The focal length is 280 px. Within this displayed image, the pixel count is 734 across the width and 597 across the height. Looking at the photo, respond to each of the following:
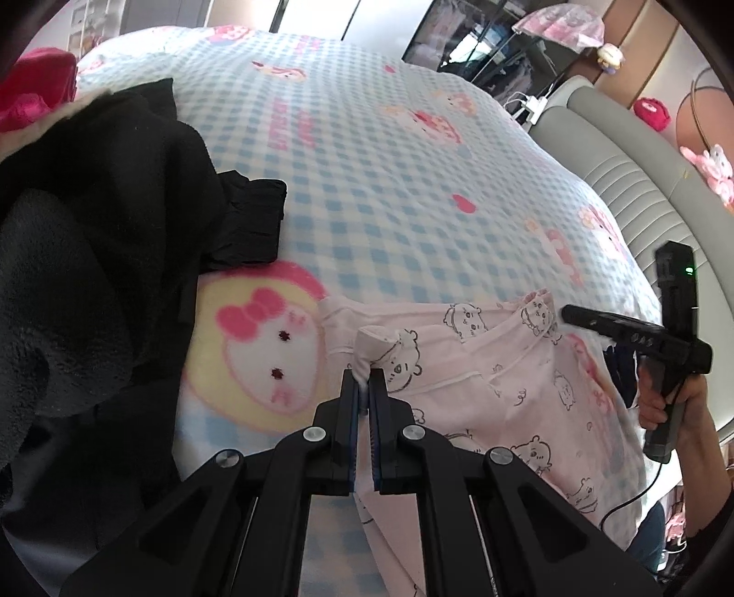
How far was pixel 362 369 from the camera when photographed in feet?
0.41

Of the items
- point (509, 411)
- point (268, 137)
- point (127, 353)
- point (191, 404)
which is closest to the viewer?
point (127, 353)

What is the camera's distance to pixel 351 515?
11.4 centimetres

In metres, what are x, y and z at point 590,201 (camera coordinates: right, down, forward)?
(0.645, -0.287, 0.556)

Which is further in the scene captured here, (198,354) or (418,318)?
(418,318)

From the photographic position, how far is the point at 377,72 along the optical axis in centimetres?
55.8

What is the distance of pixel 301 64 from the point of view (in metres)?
0.47

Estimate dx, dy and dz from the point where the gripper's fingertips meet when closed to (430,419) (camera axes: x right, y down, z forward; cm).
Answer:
(3.9, 2.9, 1.5)

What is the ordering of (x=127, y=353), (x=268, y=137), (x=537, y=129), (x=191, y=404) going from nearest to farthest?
(x=127, y=353), (x=191, y=404), (x=268, y=137), (x=537, y=129)

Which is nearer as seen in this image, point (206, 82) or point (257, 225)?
point (257, 225)

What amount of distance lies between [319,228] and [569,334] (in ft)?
1.03

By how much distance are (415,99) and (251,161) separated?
0.55m

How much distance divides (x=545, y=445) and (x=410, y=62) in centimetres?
199.2

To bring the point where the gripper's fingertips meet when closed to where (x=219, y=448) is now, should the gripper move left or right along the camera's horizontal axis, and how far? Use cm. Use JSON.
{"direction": "left", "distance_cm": 6.7}

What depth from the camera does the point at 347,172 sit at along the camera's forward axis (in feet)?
0.92

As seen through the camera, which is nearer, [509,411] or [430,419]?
[430,419]

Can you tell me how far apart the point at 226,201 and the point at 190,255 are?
0.135 feet

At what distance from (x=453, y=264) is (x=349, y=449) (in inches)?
8.56

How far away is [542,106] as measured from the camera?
34.86 inches

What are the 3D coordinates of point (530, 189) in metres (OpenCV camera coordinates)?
(0.378, -0.253, 0.508)

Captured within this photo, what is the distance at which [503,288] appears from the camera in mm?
270

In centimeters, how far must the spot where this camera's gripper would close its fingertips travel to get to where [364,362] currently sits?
0.8

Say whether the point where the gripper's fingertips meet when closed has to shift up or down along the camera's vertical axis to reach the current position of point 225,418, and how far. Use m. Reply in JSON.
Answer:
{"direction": "down", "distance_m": 0.022}

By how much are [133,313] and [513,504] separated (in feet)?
0.49

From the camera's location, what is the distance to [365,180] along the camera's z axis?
0.28 metres

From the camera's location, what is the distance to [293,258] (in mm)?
194

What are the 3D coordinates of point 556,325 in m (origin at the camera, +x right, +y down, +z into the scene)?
(0.230, 0.025, 0.274)
